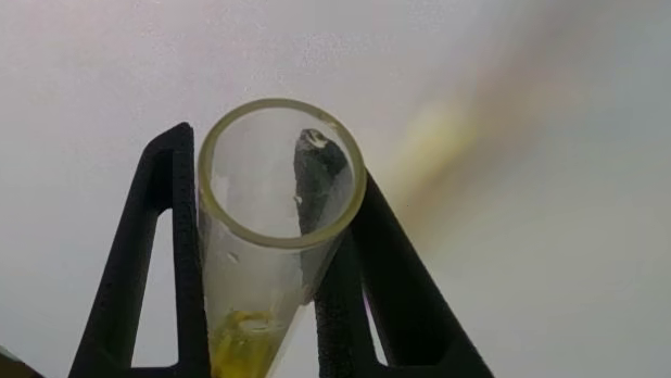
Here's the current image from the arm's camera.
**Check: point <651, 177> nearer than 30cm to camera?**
Yep.

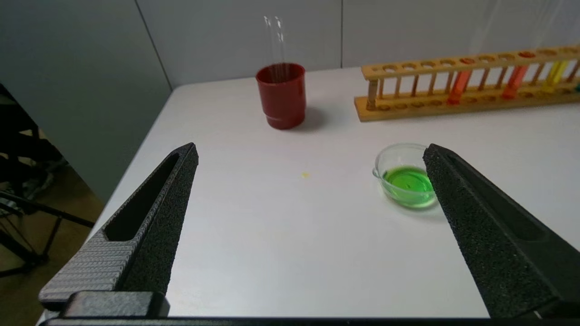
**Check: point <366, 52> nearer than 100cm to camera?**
Yep.

